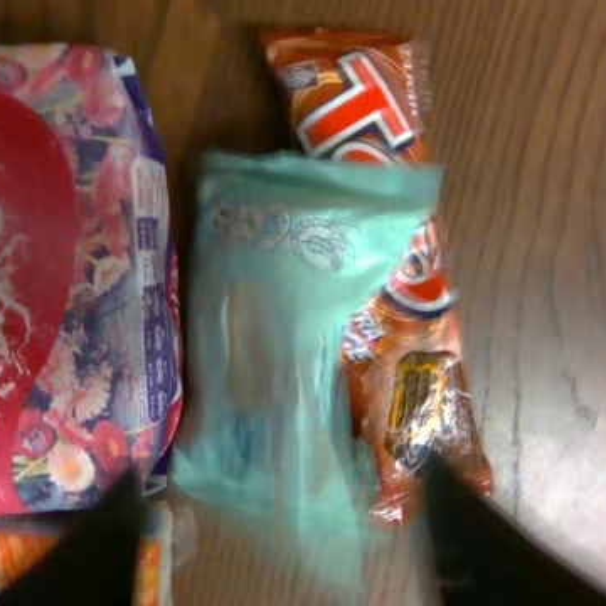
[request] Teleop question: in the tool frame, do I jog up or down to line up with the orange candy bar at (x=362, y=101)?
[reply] up
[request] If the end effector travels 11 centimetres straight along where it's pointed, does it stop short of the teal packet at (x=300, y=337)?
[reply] no
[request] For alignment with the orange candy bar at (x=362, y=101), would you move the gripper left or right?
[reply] right
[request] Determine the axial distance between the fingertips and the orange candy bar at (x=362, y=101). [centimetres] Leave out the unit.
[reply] 11.3
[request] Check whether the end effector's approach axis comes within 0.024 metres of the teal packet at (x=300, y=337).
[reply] yes
